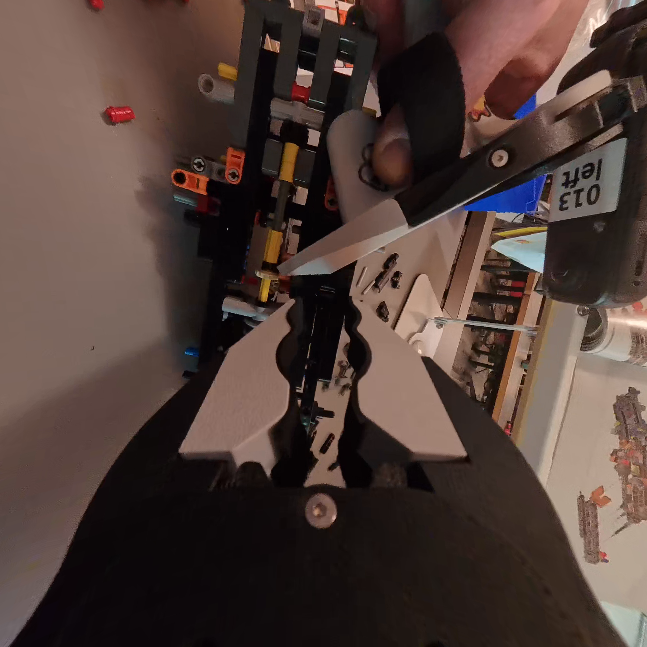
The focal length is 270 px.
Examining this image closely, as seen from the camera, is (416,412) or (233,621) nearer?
(233,621)

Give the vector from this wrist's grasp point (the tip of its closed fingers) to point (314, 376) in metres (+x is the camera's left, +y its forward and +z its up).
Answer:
(0.006, 0.006, -0.046)

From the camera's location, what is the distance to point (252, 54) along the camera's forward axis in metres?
0.114

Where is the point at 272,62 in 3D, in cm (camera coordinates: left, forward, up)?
(2.2, 11.6, 11.2)

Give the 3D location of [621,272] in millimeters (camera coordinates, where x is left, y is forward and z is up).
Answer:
(-140, 128, 24)

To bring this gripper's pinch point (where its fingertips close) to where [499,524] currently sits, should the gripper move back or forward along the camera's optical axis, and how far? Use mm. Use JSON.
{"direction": "back", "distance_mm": 101}

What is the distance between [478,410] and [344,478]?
310 mm

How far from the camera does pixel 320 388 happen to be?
10.76 inches

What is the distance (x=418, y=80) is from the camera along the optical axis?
0.097m

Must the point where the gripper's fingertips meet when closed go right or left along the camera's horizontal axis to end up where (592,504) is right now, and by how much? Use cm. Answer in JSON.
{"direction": "right", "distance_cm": 27.4}

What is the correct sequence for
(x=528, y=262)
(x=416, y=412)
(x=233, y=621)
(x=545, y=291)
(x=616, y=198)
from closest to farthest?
(x=233, y=621) < (x=416, y=412) < (x=616, y=198) < (x=545, y=291) < (x=528, y=262)

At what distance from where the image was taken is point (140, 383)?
15.3 cm

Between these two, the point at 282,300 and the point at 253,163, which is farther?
the point at 282,300

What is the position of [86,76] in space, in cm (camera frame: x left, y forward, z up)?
(10.1, 11.6, 10.6)

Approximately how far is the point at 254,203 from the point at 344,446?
280 mm

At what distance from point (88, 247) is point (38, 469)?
0.107m

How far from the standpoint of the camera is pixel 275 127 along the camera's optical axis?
13.2 centimetres

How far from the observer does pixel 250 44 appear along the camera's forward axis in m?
0.113

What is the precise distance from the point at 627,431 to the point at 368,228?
14.33 inches

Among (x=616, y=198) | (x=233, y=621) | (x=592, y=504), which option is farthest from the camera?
(x=592, y=504)

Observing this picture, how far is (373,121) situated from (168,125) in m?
0.106

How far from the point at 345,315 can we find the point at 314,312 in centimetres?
2.2

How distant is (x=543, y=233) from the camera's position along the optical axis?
33.6 cm

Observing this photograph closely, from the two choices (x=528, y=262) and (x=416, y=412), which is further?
(x=528, y=262)

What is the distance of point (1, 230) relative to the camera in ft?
0.350

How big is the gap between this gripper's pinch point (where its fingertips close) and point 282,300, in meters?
0.043

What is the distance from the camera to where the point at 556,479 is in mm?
273
